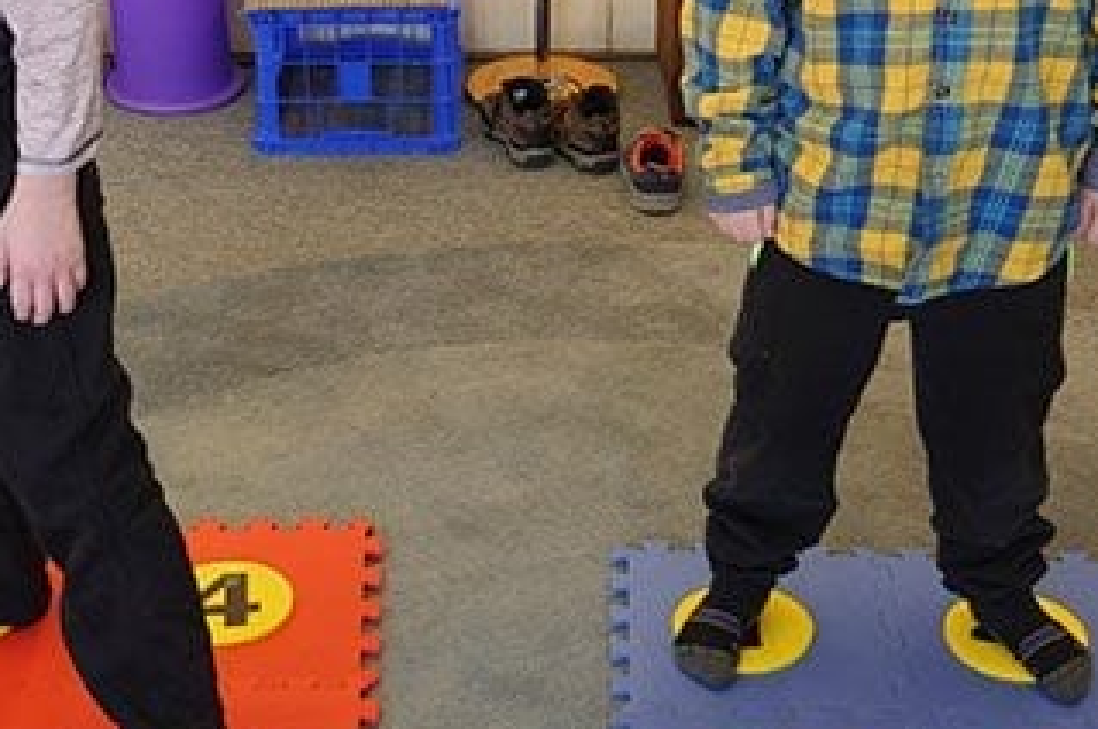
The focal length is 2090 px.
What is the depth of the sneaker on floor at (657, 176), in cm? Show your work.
Opposite edges: (653, 127), (653, 214)
Real span ≈ 10.9 cm
Span in the image = 214 − 127 = 87 px
Distance = focal length × real span ÷ span in the image = 2090 × 10.9 ÷ 87 = 261.9 cm
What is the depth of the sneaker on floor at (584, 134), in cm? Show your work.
Opposite edges: (591, 84), (591, 173)
Real span ≈ 11.5 cm
Span in the image = 173 − 84 = 89 px
Distance = focal length × real span ÷ span in the image = 2090 × 11.5 ÷ 89 = 270.1 cm
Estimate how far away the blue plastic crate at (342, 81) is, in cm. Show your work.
Opposite edges: (251, 81), (462, 81)
Real span ≈ 27.7 cm
Span in the image = 462 − 251 = 211 px
Distance = focal length × real span ÷ span in the image = 2090 × 27.7 ÷ 211 = 274.4 cm
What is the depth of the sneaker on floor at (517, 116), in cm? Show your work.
Opposite edges: (519, 75), (519, 168)
Real span ≈ 12.0 cm
Span in the image = 168 − 75 = 93 px
Distance = focal length × real span ÷ span in the image = 2090 × 12.0 ÷ 93 = 269.7 cm
